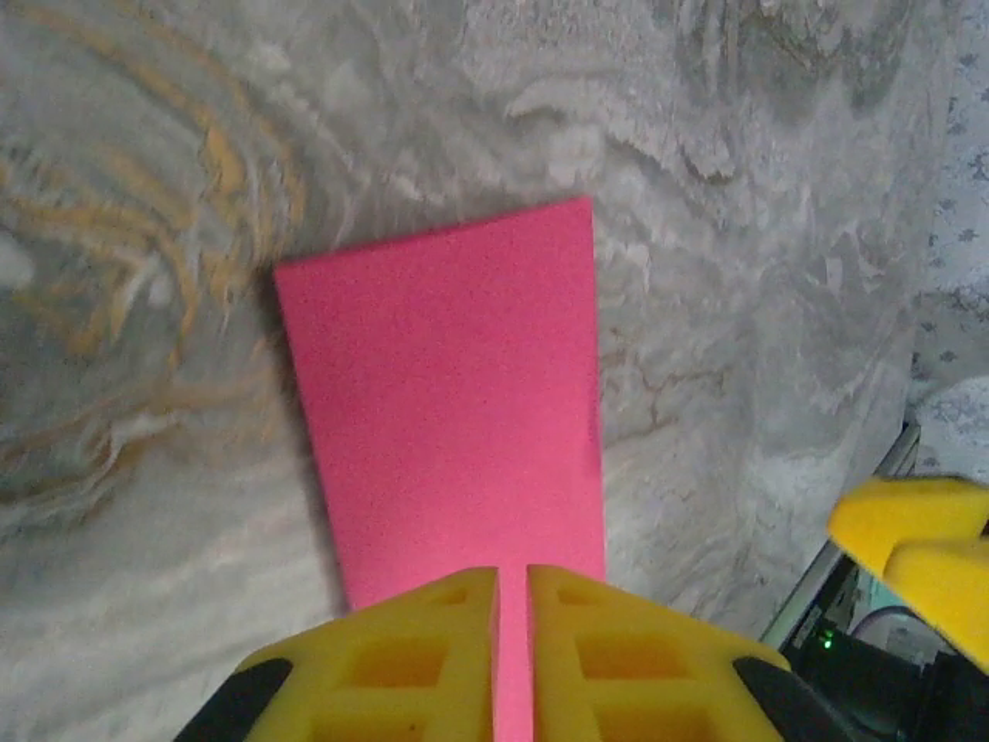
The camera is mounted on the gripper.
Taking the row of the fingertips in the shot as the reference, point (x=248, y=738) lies below it.
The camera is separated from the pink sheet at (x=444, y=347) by 14 cm.
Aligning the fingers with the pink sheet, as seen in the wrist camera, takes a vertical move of 2 cm up.
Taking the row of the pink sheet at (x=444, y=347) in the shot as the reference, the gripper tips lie below it.
